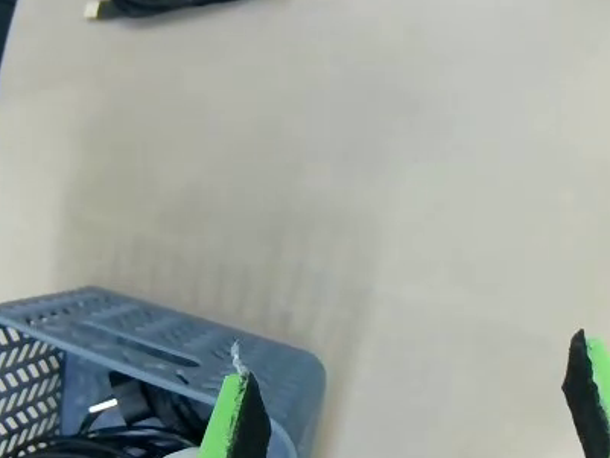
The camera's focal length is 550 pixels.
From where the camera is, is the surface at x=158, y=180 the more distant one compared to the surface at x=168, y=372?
Yep
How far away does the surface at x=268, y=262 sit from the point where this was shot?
0.36 m
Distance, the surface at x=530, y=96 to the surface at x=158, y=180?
0.25 m
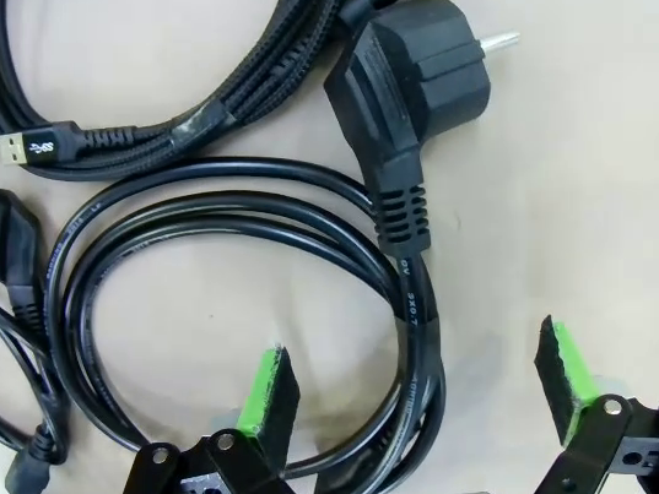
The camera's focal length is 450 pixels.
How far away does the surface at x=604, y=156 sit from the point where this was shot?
0.13 m
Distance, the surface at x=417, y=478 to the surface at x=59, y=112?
0.22 m
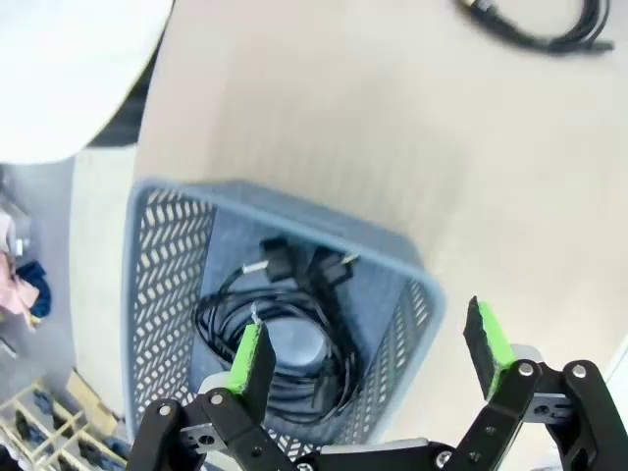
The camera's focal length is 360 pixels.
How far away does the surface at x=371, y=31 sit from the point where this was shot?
0.28 m
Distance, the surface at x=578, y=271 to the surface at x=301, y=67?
0.33 m
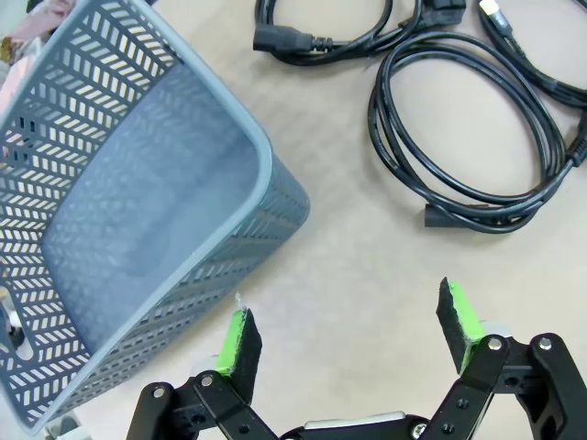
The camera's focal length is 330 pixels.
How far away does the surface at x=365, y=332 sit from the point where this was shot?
0.23 m
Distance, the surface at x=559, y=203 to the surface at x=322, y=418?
0.26 m
